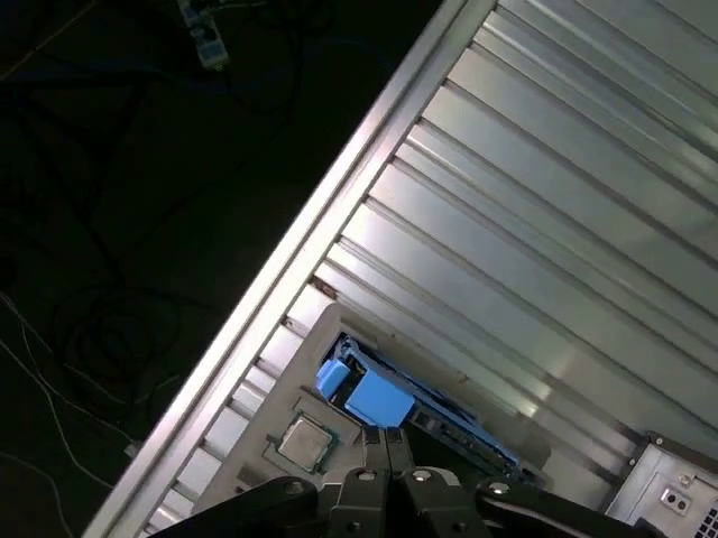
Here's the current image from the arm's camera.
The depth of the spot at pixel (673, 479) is 33.5 cm.
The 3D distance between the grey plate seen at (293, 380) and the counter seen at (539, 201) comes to 25.1 cm.
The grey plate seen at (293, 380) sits 35.1 cm from the camera.
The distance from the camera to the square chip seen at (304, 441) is 33.8 cm.
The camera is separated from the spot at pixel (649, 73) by 37.8 cm.
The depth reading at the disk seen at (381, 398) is 20.3 cm.
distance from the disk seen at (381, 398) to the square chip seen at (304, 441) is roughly 16.1 cm
